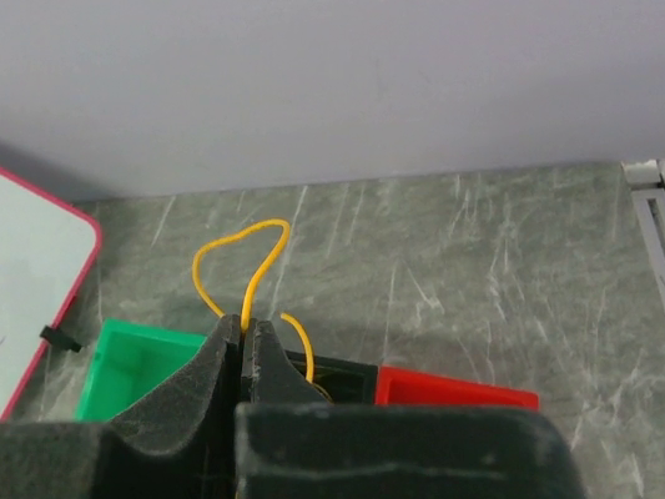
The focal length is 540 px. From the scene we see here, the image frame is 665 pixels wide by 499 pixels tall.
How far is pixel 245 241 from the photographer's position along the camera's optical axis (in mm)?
574

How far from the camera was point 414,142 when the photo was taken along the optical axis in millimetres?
548

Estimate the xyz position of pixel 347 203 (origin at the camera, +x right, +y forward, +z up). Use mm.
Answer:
(14, 587, 48)

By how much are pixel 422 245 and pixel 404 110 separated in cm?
13.8

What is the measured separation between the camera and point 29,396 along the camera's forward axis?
1.684 ft

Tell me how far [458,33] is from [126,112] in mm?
293

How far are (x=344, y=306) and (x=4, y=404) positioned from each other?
0.34 meters

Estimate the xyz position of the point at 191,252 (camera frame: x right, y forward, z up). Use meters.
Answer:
(-0.153, 0.571, -0.003)

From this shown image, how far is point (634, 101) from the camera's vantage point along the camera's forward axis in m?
0.51

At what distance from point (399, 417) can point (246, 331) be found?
99 mm

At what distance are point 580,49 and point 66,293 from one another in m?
0.50

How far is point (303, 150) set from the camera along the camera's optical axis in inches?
21.57

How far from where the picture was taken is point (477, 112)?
20.28 inches

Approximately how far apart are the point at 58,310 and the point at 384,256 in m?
0.33

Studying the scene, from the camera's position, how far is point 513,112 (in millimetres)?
516

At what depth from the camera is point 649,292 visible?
53.7 centimetres

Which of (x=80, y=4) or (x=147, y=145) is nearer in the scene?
(x=80, y=4)

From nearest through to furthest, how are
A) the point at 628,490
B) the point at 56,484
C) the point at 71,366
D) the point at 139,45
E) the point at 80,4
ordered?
the point at 56,484
the point at 80,4
the point at 139,45
the point at 628,490
the point at 71,366

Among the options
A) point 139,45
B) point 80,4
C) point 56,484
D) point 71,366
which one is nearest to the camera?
point 56,484

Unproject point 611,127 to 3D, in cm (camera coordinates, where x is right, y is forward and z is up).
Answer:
(26.2, 54.6, 11.5)

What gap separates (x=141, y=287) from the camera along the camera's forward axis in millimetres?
557

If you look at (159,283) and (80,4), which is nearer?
(80,4)

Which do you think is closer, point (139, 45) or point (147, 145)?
point (139, 45)
